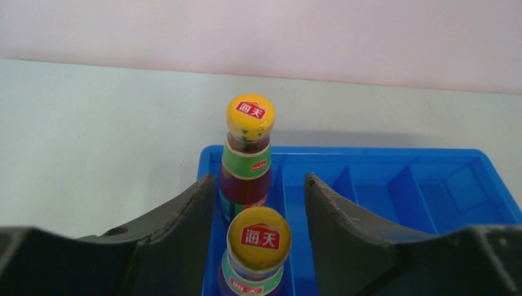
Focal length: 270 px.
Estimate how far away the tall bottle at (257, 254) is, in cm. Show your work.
Actual span ≈ 2.9 cm
Endpoints: (227, 247), (284, 261)
Span in the image = sqrt((284 - 227)^2 + (261 - 247)^2) = 59 px
Depth = focal length * actual span / span in the image = 270 * 2.9 / 59 = 13.3 cm
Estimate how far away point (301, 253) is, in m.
0.314
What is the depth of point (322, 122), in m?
0.437
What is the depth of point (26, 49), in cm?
43.6
